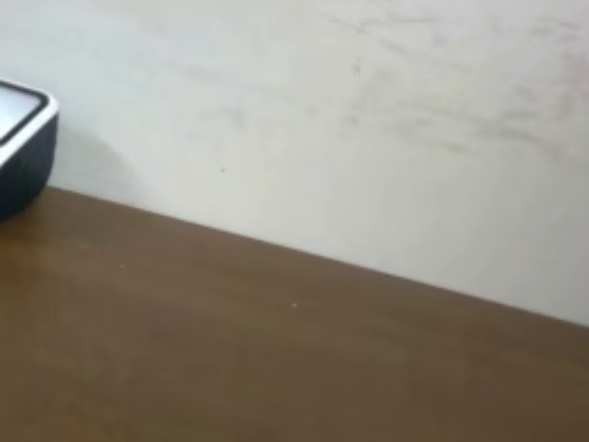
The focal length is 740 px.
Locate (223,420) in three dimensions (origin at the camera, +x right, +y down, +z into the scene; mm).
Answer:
(-39, 110, 403)

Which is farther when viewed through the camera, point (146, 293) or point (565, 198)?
point (565, 198)

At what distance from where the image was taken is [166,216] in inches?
25.29

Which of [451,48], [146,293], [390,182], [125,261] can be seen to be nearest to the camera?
[146,293]

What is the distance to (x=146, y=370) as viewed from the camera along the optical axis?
0.42 meters

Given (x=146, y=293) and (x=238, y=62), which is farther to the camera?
(x=238, y=62)

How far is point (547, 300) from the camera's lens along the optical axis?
25.75 inches

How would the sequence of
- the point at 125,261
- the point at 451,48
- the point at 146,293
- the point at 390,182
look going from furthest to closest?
the point at 390,182 → the point at 451,48 → the point at 125,261 → the point at 146,293

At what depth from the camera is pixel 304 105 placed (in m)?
0.61

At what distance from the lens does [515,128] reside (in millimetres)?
605

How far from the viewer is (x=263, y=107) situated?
60.9 cm

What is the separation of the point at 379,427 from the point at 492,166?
25.6cm

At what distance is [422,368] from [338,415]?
0.10m

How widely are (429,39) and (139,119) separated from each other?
23.1 centimetres

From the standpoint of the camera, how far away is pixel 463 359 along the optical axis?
1.792ft

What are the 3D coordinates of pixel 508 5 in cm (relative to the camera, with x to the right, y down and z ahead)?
(14.4, -14.9, 57.4)

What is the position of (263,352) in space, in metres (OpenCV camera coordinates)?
(-0.021, 0.085, 0.481)

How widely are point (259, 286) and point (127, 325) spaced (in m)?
0.13

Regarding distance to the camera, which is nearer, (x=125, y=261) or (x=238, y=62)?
(x=125, y=261)

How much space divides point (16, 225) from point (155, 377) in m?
0.21

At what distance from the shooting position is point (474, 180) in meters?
0.62

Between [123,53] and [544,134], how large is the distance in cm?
32.8

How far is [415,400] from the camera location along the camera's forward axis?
0.48m
